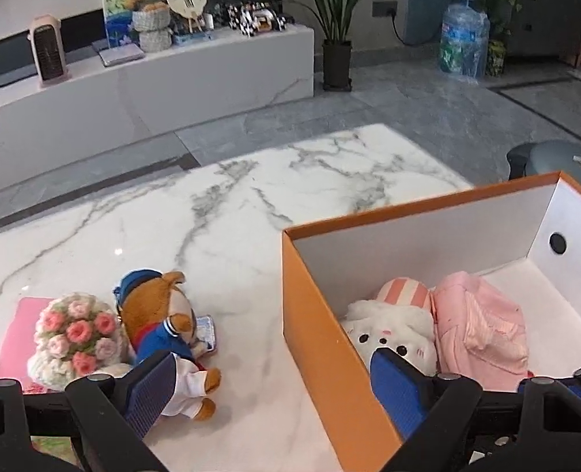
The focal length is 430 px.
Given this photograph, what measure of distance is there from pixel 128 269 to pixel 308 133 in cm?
121.4

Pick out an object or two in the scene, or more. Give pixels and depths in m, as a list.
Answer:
- brown plush dog (164, 331): 0.284 m
- orange box (320, 331): 0.256 m

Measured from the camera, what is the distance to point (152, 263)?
43.5 cm

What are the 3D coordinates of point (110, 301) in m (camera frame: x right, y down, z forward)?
(-0.177, 0.063, 0.393)

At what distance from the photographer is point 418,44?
2.243 meters

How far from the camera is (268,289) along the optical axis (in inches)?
16.07

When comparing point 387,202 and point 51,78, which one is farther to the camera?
point 51,78

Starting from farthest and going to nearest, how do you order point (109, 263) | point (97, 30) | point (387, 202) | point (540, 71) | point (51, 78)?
point (540, 71), point (97, 30), point (51, 78), point (387, 202), point (109, 263)

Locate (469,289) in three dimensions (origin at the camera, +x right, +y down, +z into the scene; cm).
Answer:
(14.4, 4.1, 32.3)

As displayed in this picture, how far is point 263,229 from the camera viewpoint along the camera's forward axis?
18.70 inches

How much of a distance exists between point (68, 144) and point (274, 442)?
1.404 m

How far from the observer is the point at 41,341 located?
0.861 feet

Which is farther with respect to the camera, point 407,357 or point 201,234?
point 201,234

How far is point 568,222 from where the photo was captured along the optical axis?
368 millimetres

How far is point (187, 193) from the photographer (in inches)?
20.93

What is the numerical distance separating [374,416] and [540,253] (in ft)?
1.066

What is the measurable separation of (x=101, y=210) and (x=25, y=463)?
19.53 inches

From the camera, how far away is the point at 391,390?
11.9cm
